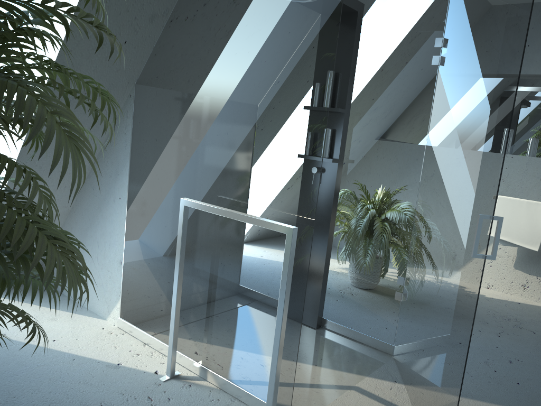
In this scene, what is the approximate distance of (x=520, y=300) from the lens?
4.05 metres

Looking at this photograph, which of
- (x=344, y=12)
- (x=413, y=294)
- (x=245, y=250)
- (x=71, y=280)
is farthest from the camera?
(x=344, y=12)

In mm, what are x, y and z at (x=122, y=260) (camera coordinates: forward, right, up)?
(2620, -826, -324)

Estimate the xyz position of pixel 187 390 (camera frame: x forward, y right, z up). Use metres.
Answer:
(2.12, -0.38, -0.85)

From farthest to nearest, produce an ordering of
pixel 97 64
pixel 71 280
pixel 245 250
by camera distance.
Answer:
pixel 97 64 → pixel 245 250 → pixel 71 280

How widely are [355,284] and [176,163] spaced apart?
1.31 metres

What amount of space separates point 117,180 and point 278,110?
1.17 metres

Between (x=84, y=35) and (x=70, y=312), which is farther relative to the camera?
(x=70, y=312)

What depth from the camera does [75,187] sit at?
282 cm

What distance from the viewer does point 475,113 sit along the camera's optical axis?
1841 mm

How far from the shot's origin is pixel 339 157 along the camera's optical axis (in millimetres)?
2808

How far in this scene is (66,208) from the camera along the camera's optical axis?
9.59 ft

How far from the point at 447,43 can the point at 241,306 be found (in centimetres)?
165

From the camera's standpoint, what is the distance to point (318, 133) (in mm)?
1769

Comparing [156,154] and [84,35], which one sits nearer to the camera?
[84,35]

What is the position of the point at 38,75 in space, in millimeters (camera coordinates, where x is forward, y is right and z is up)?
(2213, -1094, 603)

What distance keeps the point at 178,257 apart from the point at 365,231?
1.18 m

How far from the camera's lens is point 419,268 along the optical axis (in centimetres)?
236

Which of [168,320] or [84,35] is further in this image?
[168,320]

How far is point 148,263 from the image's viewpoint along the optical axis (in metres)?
2.47

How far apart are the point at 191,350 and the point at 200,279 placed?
0.37 m

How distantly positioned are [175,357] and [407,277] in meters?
1.30

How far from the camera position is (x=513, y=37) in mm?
1575
